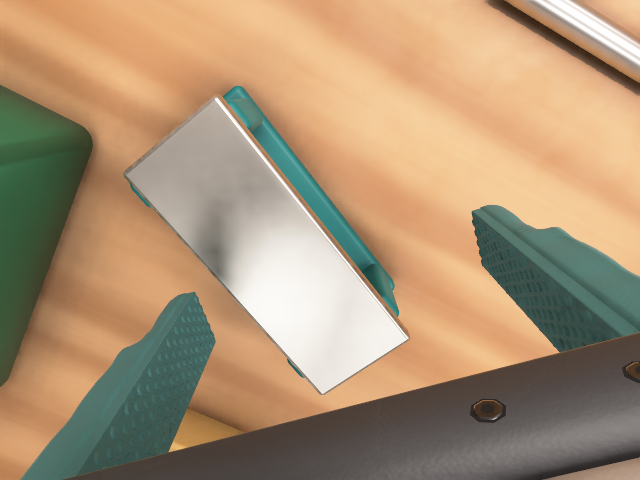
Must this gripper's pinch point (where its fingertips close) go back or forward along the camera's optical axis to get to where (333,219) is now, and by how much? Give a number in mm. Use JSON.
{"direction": "forward", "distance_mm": 69}

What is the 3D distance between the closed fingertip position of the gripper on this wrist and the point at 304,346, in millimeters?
40

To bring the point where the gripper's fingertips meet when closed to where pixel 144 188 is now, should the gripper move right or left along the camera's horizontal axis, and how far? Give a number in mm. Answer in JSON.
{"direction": "left", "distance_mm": 76}

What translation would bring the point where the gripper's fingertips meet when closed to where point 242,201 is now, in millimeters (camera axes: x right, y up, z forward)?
(-38, 31, 1)

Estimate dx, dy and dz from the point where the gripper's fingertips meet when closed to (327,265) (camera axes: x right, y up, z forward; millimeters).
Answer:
(-4, 5, 9)

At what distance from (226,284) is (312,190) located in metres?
0.08

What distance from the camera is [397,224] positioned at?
26.7 centimetres

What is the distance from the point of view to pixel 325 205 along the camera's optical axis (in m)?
0.25

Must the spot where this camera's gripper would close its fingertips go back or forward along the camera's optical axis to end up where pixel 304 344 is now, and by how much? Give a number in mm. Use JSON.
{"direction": "forward", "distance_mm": 21}

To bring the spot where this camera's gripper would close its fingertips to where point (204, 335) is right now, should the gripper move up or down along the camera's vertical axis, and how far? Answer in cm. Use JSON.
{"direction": "down", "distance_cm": 2.2}

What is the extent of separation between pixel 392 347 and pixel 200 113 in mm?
125

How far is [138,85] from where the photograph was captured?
24.5 cm

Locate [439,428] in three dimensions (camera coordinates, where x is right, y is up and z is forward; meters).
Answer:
(0.016, -0.026, 0.064)

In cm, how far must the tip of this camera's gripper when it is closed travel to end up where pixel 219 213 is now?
5.4

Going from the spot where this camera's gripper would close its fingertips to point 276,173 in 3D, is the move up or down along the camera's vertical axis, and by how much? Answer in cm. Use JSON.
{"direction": "up", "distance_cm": 4.1}

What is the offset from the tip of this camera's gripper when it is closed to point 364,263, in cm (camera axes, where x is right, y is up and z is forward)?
(1.8, 0.2, 7.6)

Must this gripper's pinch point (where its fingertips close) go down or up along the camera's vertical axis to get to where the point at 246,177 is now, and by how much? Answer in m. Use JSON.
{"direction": "up", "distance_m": 0.040}

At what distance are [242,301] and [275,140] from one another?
8.8 cm

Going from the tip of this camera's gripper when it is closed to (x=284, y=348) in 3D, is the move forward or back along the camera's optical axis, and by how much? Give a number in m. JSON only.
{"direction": "forward", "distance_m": 0.021}

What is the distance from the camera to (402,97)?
24.5 cm
